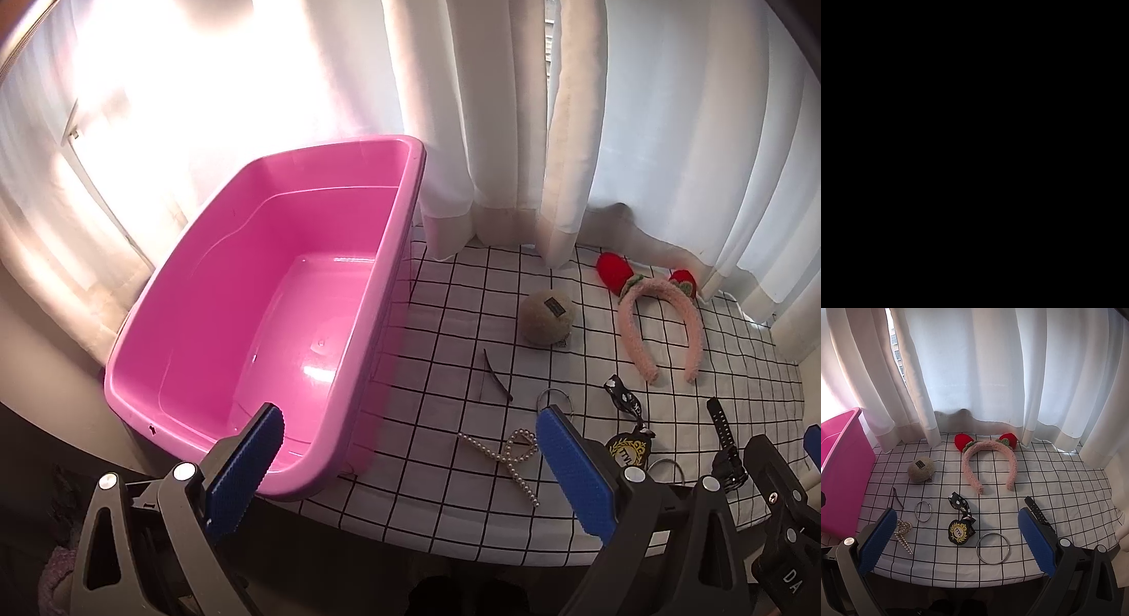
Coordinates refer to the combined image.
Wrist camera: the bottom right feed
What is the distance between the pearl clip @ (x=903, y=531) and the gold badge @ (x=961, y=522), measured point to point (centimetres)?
13.7 centimetres

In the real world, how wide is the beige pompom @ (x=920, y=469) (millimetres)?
72 millimetres

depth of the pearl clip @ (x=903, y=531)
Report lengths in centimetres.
31.2 centimetres

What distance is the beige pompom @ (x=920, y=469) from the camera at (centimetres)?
36.8 centimetres

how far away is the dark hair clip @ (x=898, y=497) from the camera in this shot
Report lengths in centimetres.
37.0 centimetres

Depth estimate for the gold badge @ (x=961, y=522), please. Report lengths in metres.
0.293 metres

